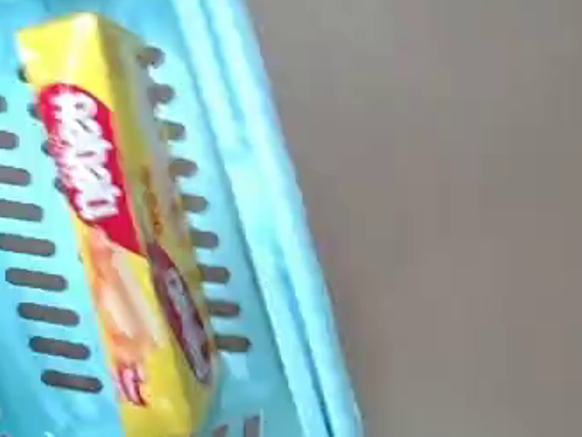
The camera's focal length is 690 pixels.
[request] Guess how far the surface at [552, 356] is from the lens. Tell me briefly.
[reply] The camera is 41.1 centimetres from the surface at [552, 356].
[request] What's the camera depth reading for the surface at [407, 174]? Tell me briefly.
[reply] The camera is 39.9 centimetres from the surface at [407, 174].
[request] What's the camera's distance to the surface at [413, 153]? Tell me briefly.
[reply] About 39.8 centimetres from the camera.
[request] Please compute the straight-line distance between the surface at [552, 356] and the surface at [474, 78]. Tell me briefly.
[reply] The distance is about 17.2 centimetres.
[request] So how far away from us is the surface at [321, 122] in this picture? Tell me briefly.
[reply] Roughly 39.6 centimetres from the viewpoint.
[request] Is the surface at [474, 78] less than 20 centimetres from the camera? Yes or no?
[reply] No.
